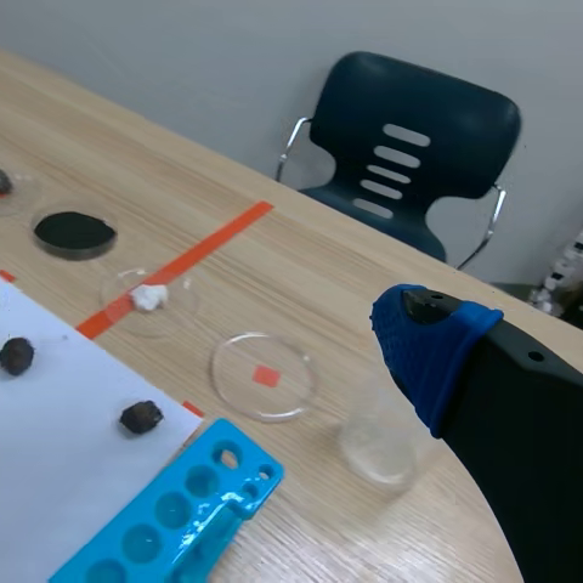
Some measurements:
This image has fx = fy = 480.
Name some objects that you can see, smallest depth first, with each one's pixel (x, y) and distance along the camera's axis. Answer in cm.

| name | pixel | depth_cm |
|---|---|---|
| clear plastic cup | [381, 439] | 32.7 |
| dark brown rock | [140, 418] | 33.9 |
| clear petri dish | [265, 377] | 41.2 |
| white cotton ball | [145, 298] | 43.8 |
| clear petri dish | [180, 309] | 45.4 |
| clear petri dish | [68, 230] | 50.3 |
| dark chair | [402, 137] | 115.1 |

